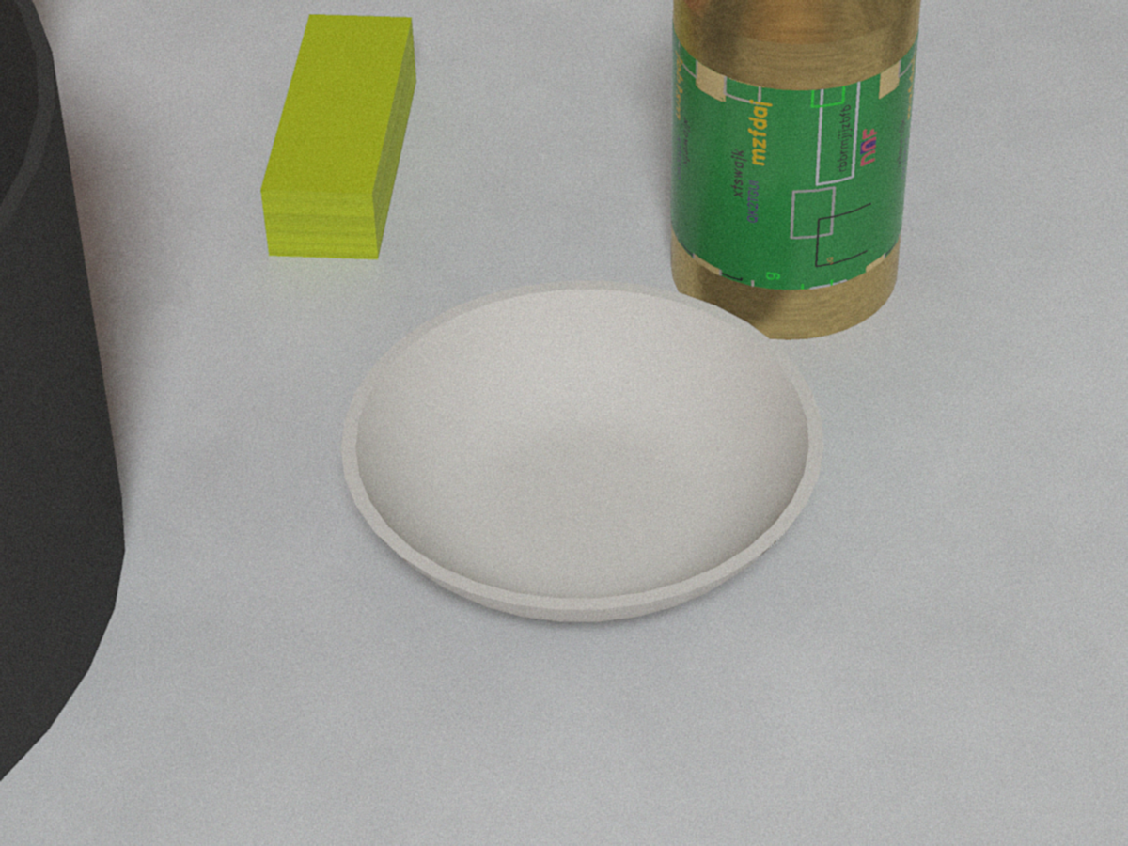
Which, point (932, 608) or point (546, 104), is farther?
point (546, 104)

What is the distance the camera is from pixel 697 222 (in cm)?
58.0

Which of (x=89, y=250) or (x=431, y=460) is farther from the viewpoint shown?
(x=89, y=250)

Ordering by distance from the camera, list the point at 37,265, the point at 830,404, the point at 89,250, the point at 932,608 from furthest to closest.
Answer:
1. the point at 89,250
2. the point at 830,404
3. the point at 932,608
4. the point at 37,265

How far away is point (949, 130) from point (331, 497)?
0.196 meters

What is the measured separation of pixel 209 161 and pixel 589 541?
169 mm

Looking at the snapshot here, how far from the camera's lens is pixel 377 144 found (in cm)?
61.5

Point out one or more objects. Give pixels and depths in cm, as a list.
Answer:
- block (339, 137): 61.7 cm

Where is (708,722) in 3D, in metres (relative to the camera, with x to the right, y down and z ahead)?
(0.028, 0.059, 0.506)

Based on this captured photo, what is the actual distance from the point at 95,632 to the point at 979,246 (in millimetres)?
231

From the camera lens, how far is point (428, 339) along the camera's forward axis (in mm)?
557

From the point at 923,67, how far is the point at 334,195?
16.6 cm

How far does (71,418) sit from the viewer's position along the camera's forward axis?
48.9 cm

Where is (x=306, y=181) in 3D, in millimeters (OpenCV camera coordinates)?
(-61, -57, 605)

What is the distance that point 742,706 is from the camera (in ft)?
1.670

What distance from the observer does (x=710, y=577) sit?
50.1cm

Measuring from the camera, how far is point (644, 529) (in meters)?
0.540

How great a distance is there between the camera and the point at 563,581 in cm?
53.0
